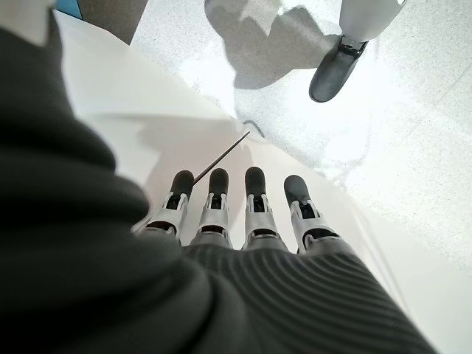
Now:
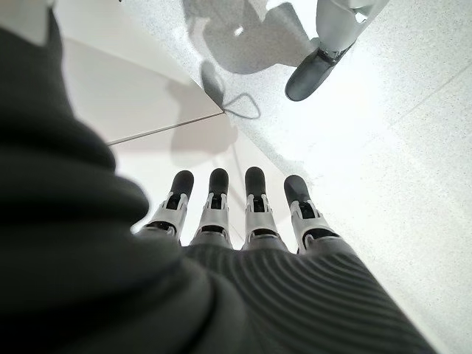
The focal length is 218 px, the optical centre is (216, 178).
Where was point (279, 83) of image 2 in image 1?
[300, 88]
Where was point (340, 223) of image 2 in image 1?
[400, 223]
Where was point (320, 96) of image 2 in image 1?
[348, 91]
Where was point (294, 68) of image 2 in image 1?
[314, 69]
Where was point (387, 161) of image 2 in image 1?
[439, 144]
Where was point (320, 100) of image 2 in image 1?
[349, 95]
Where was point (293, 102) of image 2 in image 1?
[319, 103]
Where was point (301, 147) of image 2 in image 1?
[338, 148]
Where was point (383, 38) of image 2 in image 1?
[403, 19]
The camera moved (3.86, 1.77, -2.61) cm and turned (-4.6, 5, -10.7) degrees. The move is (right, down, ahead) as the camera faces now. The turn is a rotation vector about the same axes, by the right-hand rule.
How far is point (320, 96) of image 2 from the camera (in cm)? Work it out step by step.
In image 1: (348, 91)
Lens distortion: small
Corrected for the turn = (348, 91) rotated by (4.6, -5, 10.7) degrees = (342, 99)
Parallax in x = 342 - 320 = 22 px
Pixels from centre = 342 - 216 = 126 px
Depth = (focal length * move right - pixels from centre * move ahead) / parallax = (218 * 3.86 - 126 * (-2.61)) / 22 = (841.48 - (-328.86)) / 22 = 1170.34 / 22 = 53.2 cm
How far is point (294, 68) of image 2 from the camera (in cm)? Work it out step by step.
In image 1: (314, 69)
Lens distortion: small
Corrected for the turn = (314, 69) rotated by (4.6, -5, 10.7) degrees = (315, 70)
Parallax in x = 315 - 294 = 21 px
Pixels from centre = 315 - 216 = 99 px
Depth = (focal length * move right - pixels from centre * move ahead) / parallax = (218 * 3.86 - 99 * (-2.61)) / 21 = (841.48 - (-258.39)) / 21 = 1099.87 / 21 = 52.4 cm
